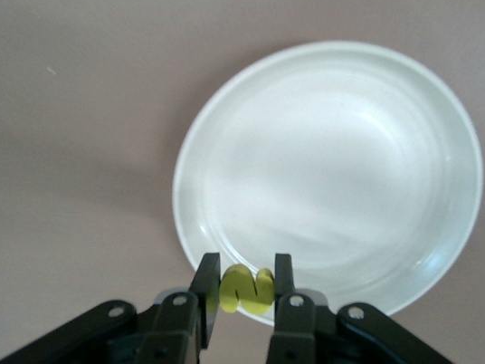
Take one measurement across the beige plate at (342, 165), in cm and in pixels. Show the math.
Physical size: about 19.4 cm
Opposite edges: (189, 129), (477, 213)
Size in the image = sqrt((477 - 189)^2 + (213 - 129)^2) = 300 px
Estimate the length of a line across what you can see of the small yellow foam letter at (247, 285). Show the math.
Physical size: about 1.7 cm
Opposite edges: (245, 309), (249, 269)
Size in the image = sqrt((249 - 245)^2 + (309 - 269)^2) = 40 px
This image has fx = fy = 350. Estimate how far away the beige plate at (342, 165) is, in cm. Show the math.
Depth = focal length * physical size / size in the image = 350 * 19.4 / 300 = 22.6 cm
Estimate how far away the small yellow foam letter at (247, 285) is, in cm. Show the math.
Depth = focal length * physical size / size in the image = 350 * 1.7 / 40 = 14.9 cm
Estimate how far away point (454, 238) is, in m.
0.24
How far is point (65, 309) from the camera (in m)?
0.26
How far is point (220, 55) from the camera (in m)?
0.22
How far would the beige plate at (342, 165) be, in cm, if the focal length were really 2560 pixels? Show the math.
Depth = focal length * physical size / size in the image = 2560 * 19.4 / 300 = 165.5 cm
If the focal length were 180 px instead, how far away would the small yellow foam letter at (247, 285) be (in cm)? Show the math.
Depth = focal length * physical size / size in the image = 180 * 1.7 / 40 = 7.7 cm
